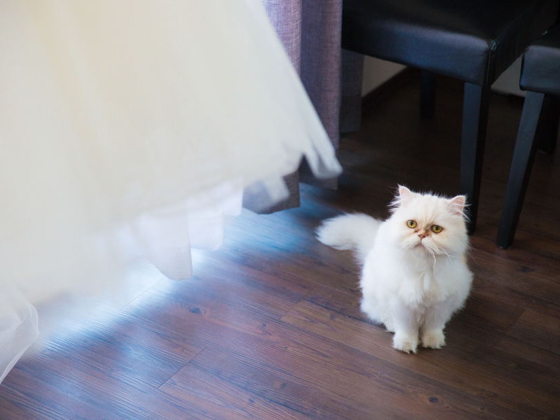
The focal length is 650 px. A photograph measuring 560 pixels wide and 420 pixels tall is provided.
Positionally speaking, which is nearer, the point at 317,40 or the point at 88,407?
the point at 88,407

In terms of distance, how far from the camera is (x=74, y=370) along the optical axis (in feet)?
3.81

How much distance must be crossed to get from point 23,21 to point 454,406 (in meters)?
0.94

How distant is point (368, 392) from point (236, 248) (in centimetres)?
51

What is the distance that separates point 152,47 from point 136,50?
0.11ft

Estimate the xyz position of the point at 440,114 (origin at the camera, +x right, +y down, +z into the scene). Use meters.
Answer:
(0.52, -0.31, 2.11)

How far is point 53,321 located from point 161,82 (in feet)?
1.67

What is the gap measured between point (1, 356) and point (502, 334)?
2.98ft

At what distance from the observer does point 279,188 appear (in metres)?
1.53

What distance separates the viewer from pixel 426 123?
206 cm

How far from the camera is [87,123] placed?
1.13m

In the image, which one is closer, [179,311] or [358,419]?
[358,419]

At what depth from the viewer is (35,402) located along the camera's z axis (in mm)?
1093

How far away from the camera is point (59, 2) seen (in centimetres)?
103

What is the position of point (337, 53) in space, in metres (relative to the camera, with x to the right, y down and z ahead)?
(0.13, -0.36, 1.49)

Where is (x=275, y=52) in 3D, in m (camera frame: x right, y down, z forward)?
(-0.01, -0.33, 1.36)

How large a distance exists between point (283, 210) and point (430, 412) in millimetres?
654

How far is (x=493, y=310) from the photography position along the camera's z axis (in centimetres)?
132

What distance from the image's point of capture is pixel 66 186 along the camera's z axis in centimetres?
112

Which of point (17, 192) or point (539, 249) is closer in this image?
point (17, 192)

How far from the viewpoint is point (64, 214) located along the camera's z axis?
1.14m
